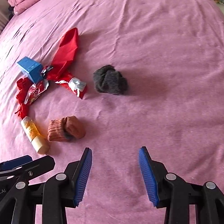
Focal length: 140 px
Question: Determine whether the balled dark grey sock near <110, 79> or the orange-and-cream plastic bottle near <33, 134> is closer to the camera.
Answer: It's the balled dark grey sock.

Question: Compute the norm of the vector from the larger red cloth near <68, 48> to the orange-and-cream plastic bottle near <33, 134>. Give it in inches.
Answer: About 10.8 in, straight-line.

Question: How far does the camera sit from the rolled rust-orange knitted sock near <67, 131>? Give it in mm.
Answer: Approximately 264 mm.

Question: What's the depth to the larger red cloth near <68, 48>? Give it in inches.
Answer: Estimated at 14.9 in.

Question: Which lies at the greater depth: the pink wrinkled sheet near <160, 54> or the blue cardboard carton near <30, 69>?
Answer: The blue cardboard carton is the more distant one.

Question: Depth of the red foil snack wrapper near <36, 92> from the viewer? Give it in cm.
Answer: Maybe 35.5 cm.

